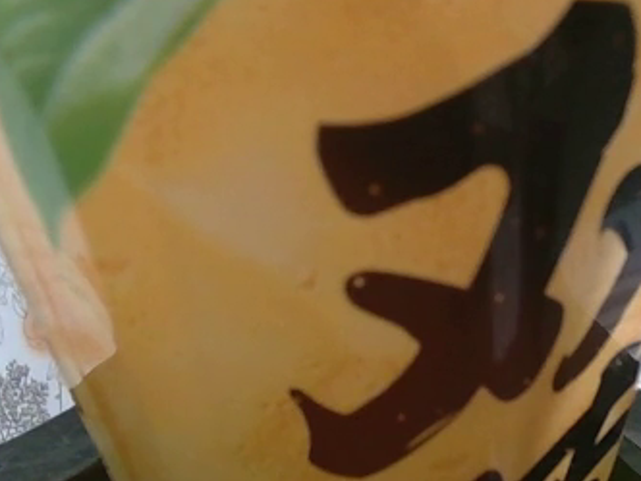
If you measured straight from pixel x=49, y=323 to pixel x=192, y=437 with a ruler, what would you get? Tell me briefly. The straight-line distance between pixel x=49, y=323 and pixel x=192, y=437 is 1.5 cm.
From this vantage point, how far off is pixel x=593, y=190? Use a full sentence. Seen from the camera, pixel x=593, y=190 lies at a depth of 5.3 cm.
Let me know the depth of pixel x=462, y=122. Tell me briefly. The depth at pixel x=462, y=122 is 4.8 cm.
